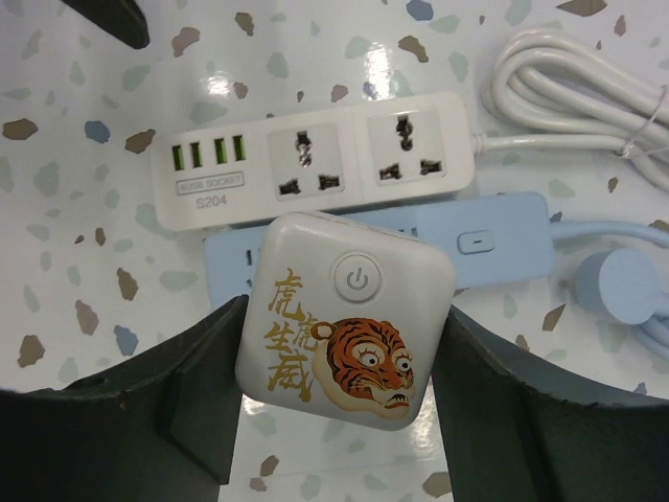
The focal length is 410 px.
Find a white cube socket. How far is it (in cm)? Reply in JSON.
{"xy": [349, 303], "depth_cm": 11.4}
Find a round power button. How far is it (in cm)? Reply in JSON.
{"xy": [356, 272], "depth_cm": 11.2}
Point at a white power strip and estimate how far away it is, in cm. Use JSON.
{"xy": [370, 154], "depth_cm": 19.9}
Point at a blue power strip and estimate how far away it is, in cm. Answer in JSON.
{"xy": [496, 240], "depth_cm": 20.2}
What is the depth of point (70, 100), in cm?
23.5
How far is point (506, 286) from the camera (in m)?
0.230
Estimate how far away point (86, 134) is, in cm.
23.5
